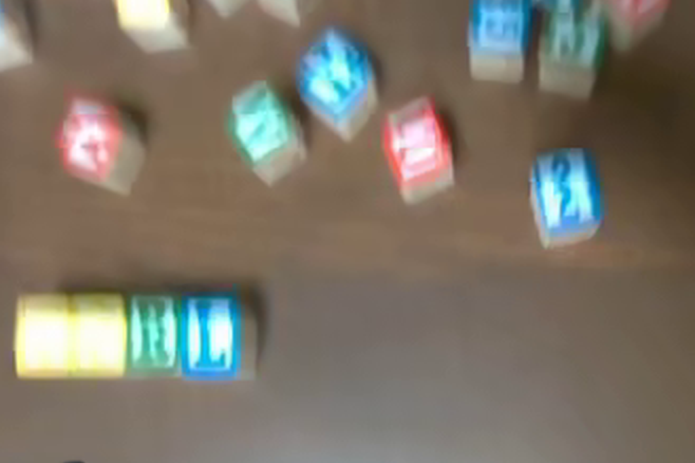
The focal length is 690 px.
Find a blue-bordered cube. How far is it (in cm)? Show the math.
Position in the image: (216, 335)
Opposite edges: (218, 294), (218, 379)
Apparent span = 379 − 294 = 85 px
True span ≈ 4.3 cm
Depth = focal length × true span ÷ apparent span = 690 × 4.3 ÷ 85 = 34.9 cm
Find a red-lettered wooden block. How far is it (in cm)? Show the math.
Position in the image: (419, 151)
Opposite edges: (388, 163), (449, 137)
Apparent span = √((449 − 388)² + (163 − 137)²) = 66 px
True span ≈ 3.4 cm
Depth = focal length × true span ÷ apparent span = 690 × 3.4 ÷ 66 = 35.5 cm
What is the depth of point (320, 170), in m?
0.395
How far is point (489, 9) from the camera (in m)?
0.372
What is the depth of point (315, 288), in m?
0.383
